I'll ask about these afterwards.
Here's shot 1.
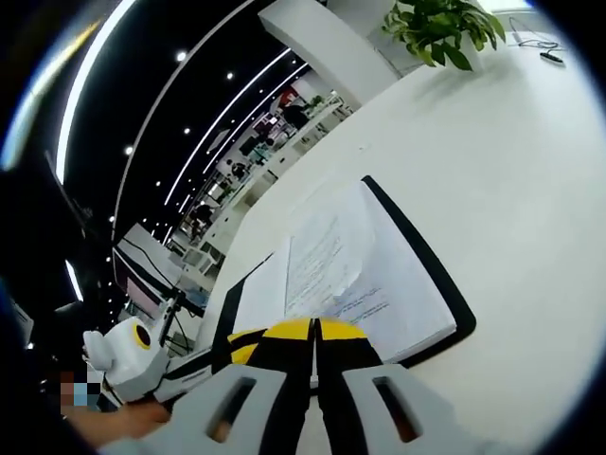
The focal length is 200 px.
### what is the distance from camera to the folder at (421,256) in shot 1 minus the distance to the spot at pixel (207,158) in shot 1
-5.217 m

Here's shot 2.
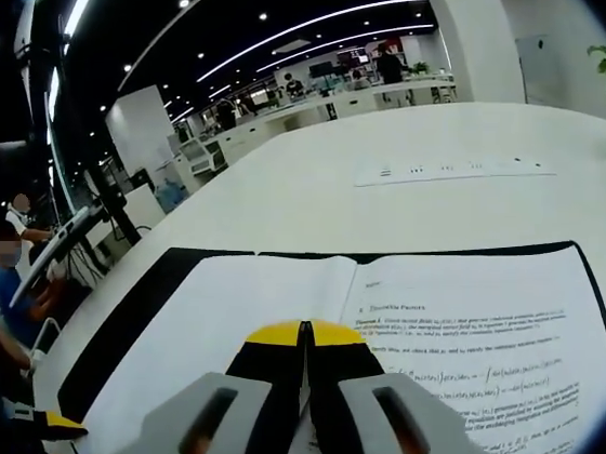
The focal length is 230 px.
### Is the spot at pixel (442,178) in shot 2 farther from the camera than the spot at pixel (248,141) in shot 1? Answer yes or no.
No

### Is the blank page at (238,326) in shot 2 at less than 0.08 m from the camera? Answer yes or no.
No

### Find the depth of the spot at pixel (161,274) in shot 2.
0.257 m

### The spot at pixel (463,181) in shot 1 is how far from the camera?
0.179 m

